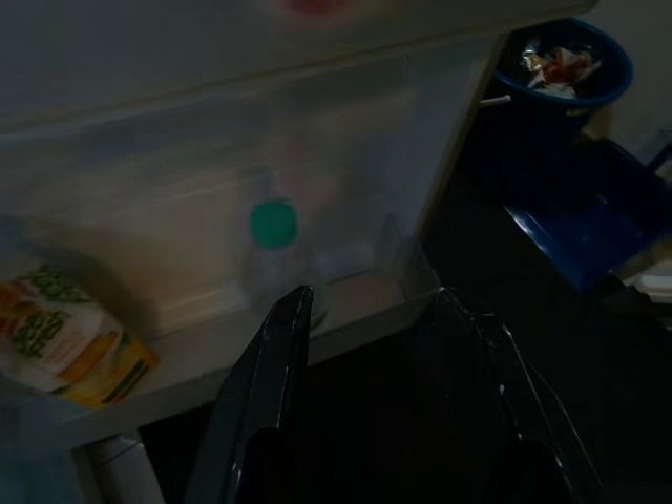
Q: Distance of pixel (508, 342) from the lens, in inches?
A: Depth: 3.3 inches.
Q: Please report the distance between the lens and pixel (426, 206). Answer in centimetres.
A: I'd say 35.4 centimetres.
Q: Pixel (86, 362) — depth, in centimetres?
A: I'd say 27.3 centimetres.
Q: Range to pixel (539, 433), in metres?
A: It's roughly 0.068 metres from the lens.
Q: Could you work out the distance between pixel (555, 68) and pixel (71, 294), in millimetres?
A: Around 740 millimetres, point to point.
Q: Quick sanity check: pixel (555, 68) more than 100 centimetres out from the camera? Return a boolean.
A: False
